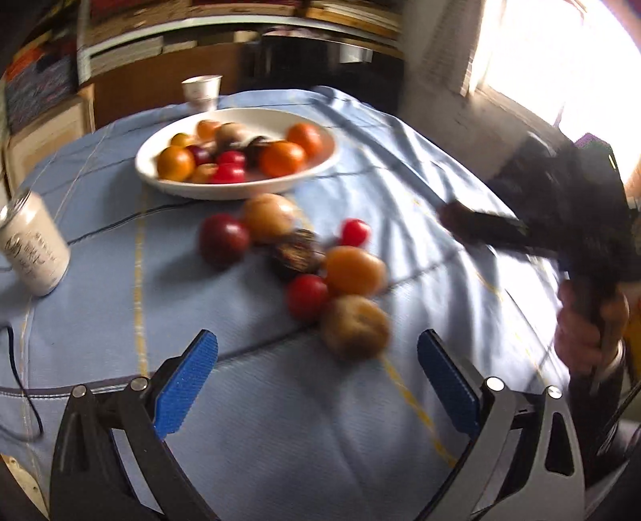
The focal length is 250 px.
In reality, the cherry tomato at (308, 293) is 2.7 cm wide.
The cherry tomato at (308, 293) lies at roughly 15.3 cm from the camera.
In terms of distance to the camera, between the white plate at (263, 122) and the dark wrinkled fruit at (297, 254) the larger belongs to the white plate.
